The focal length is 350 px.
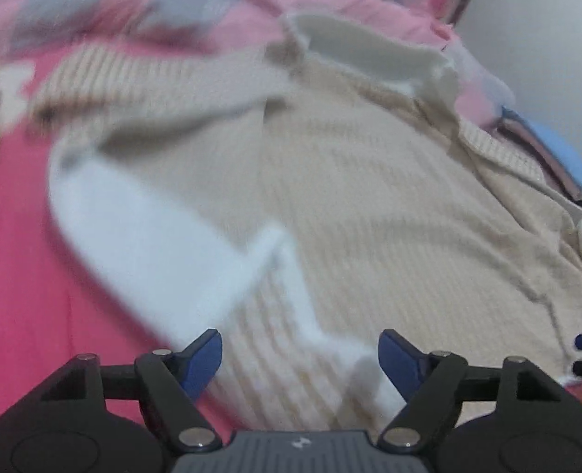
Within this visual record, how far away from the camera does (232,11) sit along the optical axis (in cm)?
48.8

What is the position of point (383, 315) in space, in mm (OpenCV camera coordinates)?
(65, 55, 234)

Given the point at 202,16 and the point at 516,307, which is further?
the point at 202,16

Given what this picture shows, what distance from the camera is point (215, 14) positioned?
475mm

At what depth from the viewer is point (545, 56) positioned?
1.24 metres

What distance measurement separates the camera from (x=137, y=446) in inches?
2.05

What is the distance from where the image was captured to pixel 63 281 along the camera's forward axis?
175mm

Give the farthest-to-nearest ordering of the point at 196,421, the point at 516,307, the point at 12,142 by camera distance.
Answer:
the point at 516,307 → the point at 12,142 → the point at 196,421

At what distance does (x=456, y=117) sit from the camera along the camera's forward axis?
20.64 inches

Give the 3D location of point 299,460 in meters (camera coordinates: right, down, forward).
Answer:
(0.001, 0.039, 0.052)

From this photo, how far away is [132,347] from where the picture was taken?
0.17 m

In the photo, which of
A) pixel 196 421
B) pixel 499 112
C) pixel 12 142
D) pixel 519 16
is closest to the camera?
pixel 196 421

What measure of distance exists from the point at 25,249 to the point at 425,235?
1.093 ft

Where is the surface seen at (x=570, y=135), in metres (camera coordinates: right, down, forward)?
(1.314, -0.500, 1.190)

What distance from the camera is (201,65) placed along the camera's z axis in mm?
411

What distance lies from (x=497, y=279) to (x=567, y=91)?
158.8 cm

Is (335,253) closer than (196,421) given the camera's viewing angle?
No

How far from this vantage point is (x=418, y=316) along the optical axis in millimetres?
243

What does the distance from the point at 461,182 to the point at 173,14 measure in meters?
0.52

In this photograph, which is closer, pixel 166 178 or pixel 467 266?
pixel 166 178

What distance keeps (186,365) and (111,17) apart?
597mm

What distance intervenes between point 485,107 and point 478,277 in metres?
0.54

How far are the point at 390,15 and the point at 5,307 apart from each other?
720 mm
